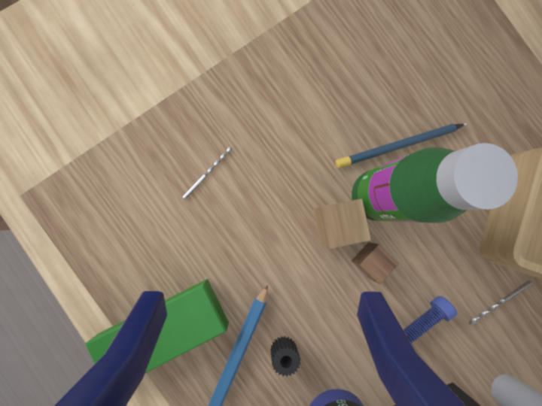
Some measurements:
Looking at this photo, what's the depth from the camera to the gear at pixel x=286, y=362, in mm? Depth: 232 millimetres.
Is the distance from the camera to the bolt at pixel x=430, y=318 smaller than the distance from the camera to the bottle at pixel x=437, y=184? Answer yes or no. no
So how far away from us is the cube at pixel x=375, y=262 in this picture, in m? About 0.230 metres.
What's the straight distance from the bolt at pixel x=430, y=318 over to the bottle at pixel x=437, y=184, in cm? Approximately 14.6 centimetres.
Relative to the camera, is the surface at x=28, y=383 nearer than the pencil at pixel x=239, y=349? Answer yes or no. no
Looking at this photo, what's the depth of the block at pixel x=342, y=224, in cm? 22.1 centimetres or so.
